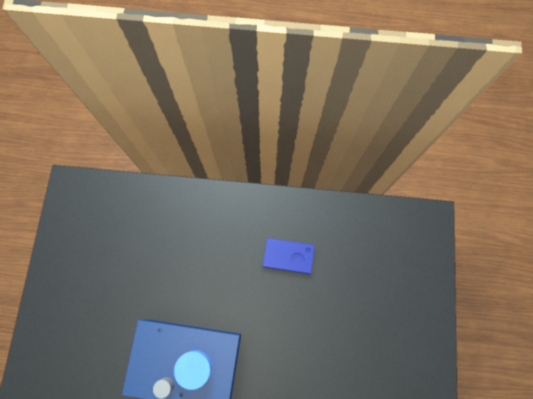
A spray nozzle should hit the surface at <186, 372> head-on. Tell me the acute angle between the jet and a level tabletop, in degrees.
90 deg
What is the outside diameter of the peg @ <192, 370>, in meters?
0.05 meters
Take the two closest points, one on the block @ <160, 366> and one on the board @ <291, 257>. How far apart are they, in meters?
0.12 meters
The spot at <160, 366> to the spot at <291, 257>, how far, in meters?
0.29 meters
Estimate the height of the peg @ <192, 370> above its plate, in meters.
0.03 meters
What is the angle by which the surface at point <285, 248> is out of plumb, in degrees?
90 deg
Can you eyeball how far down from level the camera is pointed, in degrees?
75 deg
